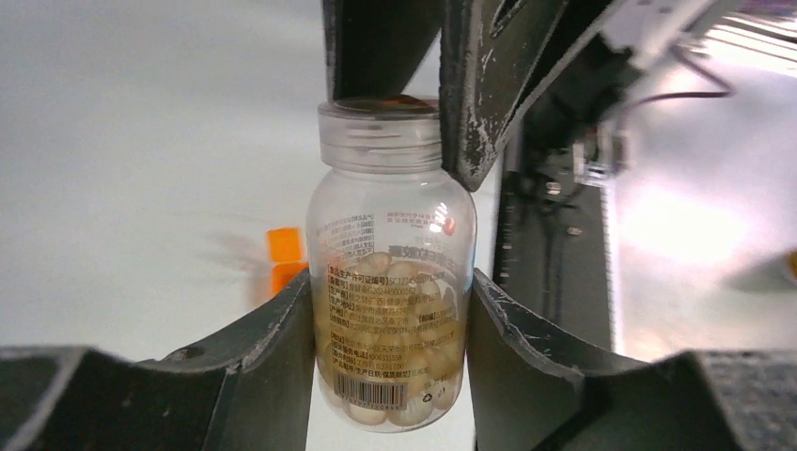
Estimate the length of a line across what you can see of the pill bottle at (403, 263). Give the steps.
Actual size ≈ 4.7 cm
Edges: (310, 269), (473, 259)
Apparent size = √((473 − 310)² + (269 − 259)²) = 163 px
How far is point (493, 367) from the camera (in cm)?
9.3
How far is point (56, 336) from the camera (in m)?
0.333
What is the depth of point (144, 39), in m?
0.480
